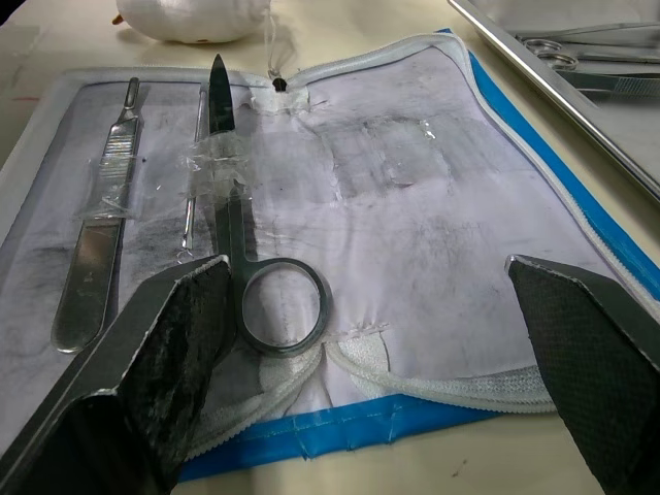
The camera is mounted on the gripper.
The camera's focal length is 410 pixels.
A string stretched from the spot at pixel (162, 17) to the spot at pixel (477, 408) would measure 22.3cm.
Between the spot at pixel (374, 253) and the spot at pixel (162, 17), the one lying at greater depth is the spot at pixel (162, 17).
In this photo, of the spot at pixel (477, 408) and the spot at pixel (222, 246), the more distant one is the spot at pixel (222, 246).
